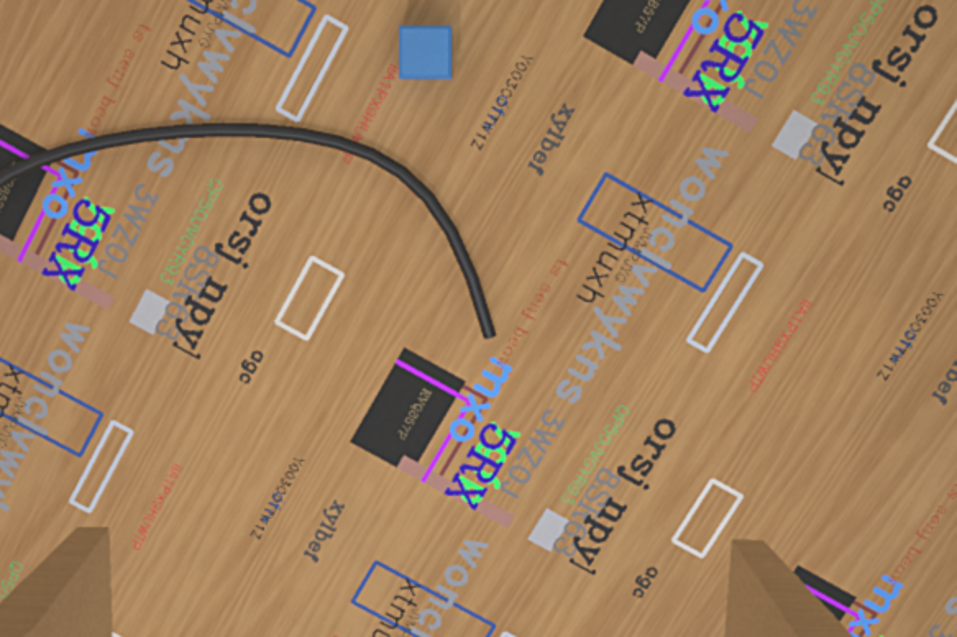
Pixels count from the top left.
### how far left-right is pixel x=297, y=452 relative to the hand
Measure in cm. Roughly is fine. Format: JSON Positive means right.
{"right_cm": -6}

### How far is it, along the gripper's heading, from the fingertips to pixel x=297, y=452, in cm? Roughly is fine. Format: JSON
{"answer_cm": 30}

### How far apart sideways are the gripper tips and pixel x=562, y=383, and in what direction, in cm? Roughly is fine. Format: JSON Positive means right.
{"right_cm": 6}

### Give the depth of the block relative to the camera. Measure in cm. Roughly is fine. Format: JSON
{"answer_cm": 39}

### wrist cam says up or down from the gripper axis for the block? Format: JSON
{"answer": "up"}

